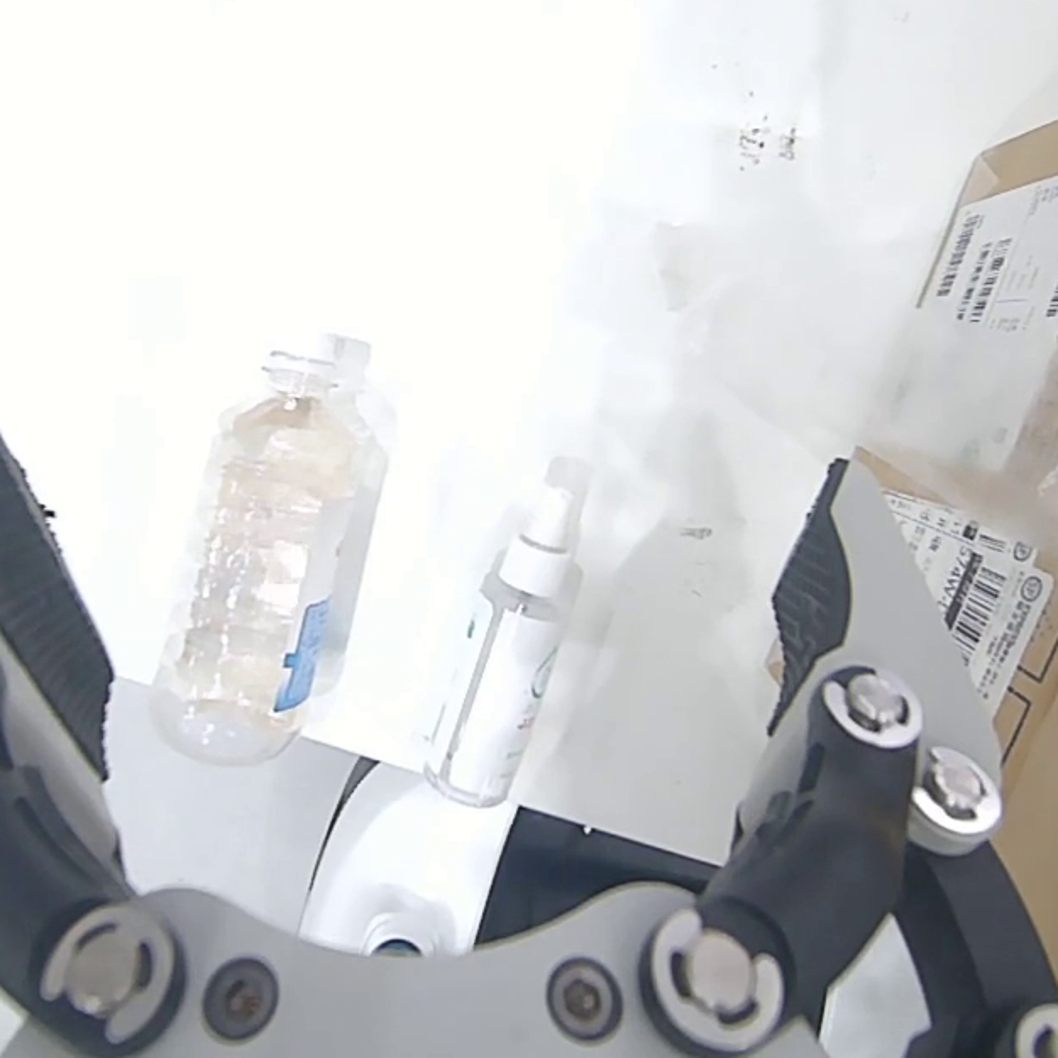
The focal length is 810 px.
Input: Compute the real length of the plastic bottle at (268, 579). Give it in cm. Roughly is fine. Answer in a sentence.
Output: Along its longest axis, the plastic bottle at (268, 579) measures 18 centimetres.
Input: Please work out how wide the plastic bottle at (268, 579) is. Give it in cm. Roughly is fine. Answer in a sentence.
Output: A grasp on the plastic bottle at (268, 579) requires a jaw opening of about 7 centimetres.
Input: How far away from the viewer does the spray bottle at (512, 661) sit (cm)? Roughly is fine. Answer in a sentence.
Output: The image puts the spray bottle at (512, 661) at a depth of 33 centimetres.
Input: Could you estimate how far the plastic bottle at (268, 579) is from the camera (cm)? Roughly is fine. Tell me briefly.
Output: The depth of the plastic bottle at (268, 579) is 38 centimetres.
